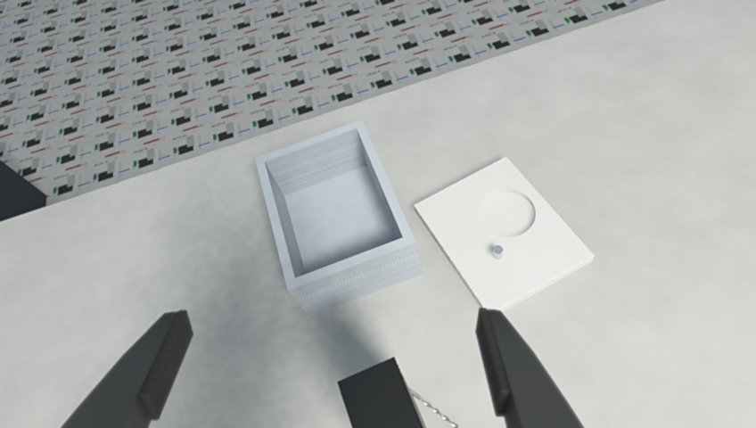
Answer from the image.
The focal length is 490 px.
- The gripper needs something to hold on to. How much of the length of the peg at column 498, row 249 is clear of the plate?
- 11 mm.
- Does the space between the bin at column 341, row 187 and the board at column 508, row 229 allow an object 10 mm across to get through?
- Yep.
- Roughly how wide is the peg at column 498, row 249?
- 8 mm.
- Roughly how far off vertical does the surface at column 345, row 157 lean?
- 0 deg.
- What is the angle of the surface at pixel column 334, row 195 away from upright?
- 90 deg.
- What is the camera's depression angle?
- 57 deg.
